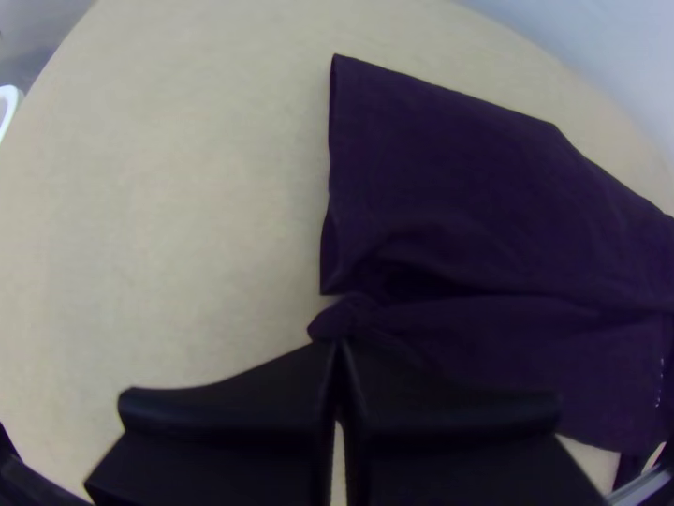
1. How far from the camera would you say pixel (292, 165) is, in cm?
About 19.5 cm
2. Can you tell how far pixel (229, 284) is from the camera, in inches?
About 6.8 in
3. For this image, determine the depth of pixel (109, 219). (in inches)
About 6.5 in
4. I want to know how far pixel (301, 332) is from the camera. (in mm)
About 174 mm
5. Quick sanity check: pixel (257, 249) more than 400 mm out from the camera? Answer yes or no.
No
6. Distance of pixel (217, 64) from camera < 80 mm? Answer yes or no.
No
